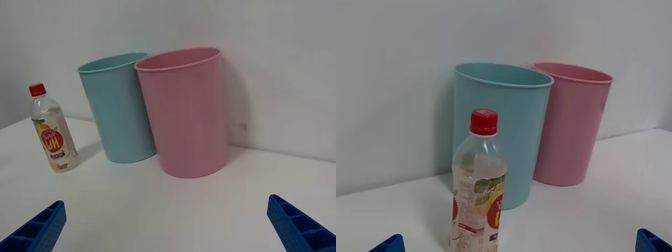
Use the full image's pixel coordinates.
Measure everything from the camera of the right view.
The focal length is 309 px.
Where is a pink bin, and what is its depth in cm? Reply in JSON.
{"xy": [570, 122], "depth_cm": 57.5}
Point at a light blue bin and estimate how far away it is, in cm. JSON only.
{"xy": [504, 129], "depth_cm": 46.9}
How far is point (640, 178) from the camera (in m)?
0.716
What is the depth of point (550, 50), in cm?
65.8
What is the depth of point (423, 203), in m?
0.526
